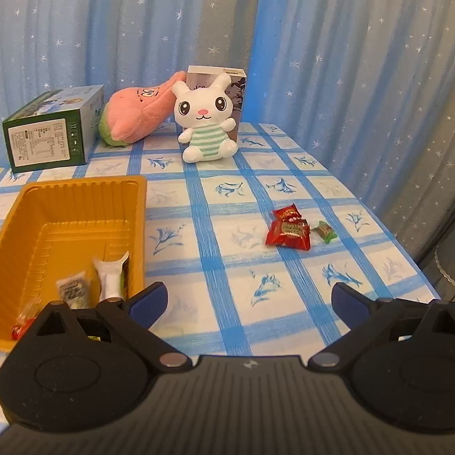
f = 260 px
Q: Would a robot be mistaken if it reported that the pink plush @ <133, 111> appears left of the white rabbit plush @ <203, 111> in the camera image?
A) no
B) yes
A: A
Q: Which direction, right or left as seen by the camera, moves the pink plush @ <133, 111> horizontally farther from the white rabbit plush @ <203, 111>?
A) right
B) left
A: B
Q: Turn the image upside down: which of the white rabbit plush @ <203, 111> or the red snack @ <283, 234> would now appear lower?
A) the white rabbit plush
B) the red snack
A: A
